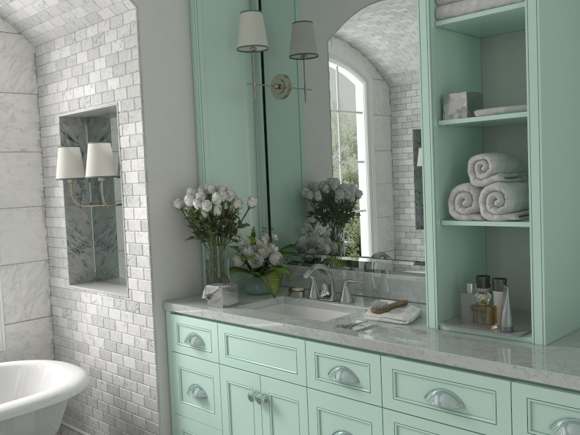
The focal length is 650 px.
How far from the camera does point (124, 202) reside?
3.65 metres

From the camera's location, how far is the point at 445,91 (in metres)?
2.75

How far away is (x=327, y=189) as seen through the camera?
12.0 ft

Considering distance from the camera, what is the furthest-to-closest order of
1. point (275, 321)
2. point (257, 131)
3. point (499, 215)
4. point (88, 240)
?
point (88, 240) → point (257, 131) → point (275, 321) → point (499, 215)

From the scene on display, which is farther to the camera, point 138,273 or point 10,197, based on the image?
point 10,197

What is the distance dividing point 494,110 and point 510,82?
44cm

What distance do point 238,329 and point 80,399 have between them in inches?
64.6

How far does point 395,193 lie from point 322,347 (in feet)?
3.16

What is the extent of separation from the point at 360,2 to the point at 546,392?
216 centimetres

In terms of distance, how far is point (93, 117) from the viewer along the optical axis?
416 cm

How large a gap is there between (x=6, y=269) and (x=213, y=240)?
159cm

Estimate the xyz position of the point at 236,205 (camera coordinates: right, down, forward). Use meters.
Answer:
(-0.29, -0.07, 3.45)

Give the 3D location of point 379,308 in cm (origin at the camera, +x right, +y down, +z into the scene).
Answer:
(41, 41, 294)

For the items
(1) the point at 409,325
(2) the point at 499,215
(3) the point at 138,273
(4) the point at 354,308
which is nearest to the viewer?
(2) the point at 499,215

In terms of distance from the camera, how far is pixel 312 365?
2846 mm

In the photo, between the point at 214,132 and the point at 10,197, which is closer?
the point at 214,132

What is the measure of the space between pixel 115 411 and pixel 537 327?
257 cm

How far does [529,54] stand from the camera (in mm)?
2376

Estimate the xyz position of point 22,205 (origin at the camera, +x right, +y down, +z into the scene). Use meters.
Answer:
(-1.76, -0.08, 4.22)

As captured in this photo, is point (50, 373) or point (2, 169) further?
point (2, 169)

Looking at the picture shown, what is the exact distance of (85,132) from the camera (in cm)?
423

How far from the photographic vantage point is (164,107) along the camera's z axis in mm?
3577

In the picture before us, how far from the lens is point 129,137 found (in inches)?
141
